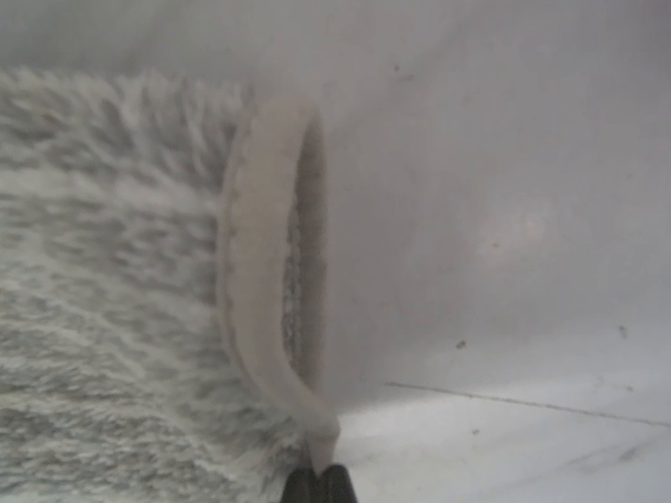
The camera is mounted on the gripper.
Input: Along the viewing direction, how far away is the surface at column 319, row 46 (centimeters)?
Output: Approximately 7.0 centimeters.
Input: Depth of the surface at column 372, row 365 minus depth of the surface at column 577, row 74 (centimeters)?
Output: Close to 3.1 centimeters.
Input: For the surface at column 598, row 185 and the surface at column 656, row 488, which is farther from the camera?
Output: It would be the surface at column 656, row 488.
Input: Quick one: depth of the surface at column 336, row 49 (centimeters)?
Output: I'd estimate 7.0 centimeters.
Input: In the actual world, the surface at column 656, row 488 is how far from the surface at column 598, row 185 (centimeters)?
Output: Close to 8.1 centimeters.
Input: What's the range from the camera to the surface at column 440, row 200 (centimeters)?
Output: Maybe 8.1 centimeters.
